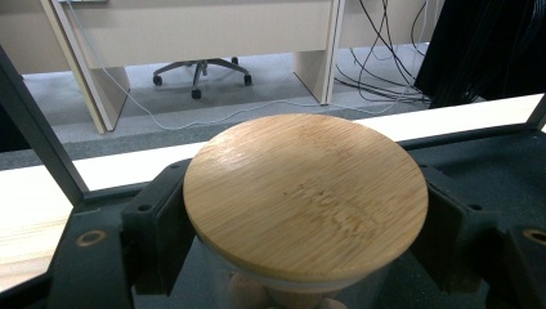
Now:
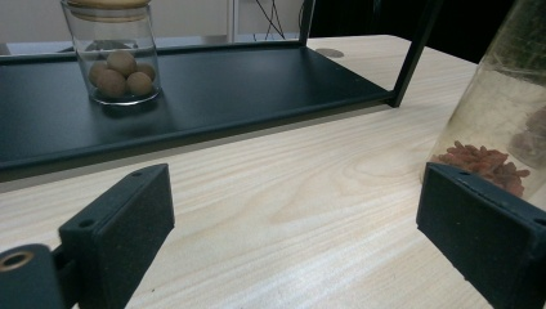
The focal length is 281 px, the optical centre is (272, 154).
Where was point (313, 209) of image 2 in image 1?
out of view
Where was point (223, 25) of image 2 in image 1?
[323, 39]
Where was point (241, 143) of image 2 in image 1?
out of view
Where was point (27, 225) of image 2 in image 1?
out of view
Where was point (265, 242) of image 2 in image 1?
out of view
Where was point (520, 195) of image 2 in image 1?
out of view
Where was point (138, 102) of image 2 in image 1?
out of view
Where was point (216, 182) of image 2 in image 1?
out of view
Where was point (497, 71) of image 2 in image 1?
out of view
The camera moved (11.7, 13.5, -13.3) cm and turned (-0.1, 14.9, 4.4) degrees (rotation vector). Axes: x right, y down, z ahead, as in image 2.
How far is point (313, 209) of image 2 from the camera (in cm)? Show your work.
In image 1: out of view, so can't triangulate
Estimated depth ~ 18.4 cm
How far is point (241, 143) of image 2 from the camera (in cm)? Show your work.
In image 1: out of view, so can't triangulate
Estimated depth ~ 23.4 cm
